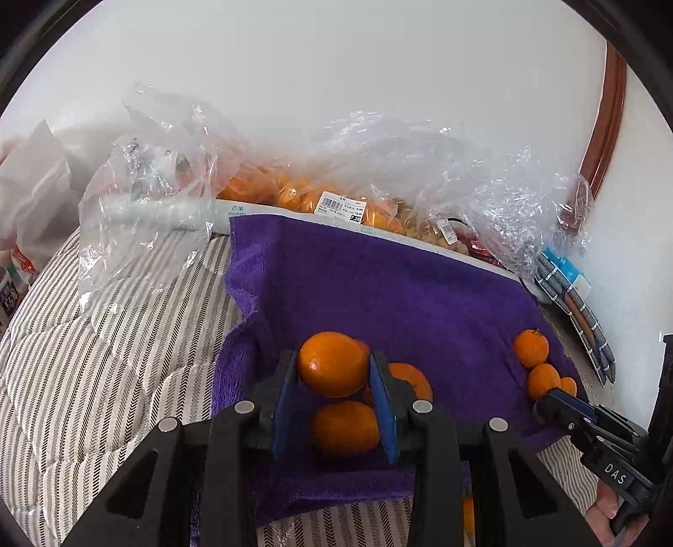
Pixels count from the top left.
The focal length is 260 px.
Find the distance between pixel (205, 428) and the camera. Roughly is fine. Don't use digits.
seven centimetres
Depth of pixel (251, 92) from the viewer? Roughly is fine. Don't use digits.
twenty-six centimetres
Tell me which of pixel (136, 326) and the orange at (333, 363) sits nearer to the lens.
the orange at (333, 363)
